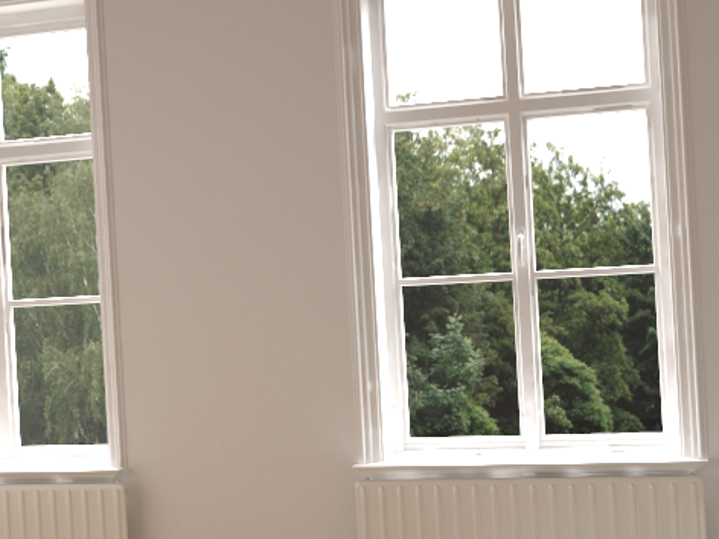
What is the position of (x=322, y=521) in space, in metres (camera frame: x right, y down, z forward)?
(-0.14, 0.94, 5.01)

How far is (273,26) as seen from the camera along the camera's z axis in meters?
5.05

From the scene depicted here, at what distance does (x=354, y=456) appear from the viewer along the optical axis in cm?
498

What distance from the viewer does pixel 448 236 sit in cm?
510

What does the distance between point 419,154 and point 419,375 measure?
84 centimetres

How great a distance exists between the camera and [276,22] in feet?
16.6

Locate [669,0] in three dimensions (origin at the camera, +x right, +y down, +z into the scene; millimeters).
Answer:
(1064, -924, 4695)

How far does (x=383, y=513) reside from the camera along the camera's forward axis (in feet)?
15.9

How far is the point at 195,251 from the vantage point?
16.8 feet

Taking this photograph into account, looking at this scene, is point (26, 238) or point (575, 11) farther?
point (26, 238)

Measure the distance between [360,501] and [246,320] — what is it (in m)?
0.80

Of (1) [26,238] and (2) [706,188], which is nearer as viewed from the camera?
(2) [706,188]

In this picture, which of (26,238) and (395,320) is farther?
(26,238)

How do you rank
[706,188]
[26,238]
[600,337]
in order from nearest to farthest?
[706,188] → [600,337] → [26,238]

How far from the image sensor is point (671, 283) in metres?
4.72

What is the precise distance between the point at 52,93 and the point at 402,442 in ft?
6.63

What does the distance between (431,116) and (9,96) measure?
179cm

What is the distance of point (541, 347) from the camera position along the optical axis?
5.01m

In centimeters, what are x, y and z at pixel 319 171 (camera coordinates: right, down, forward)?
(-15, -36, 501)

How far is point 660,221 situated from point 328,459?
148 centimetres

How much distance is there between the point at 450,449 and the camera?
199 inches

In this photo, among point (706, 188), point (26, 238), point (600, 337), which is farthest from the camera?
point (26, 238)

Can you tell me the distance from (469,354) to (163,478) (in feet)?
4.16
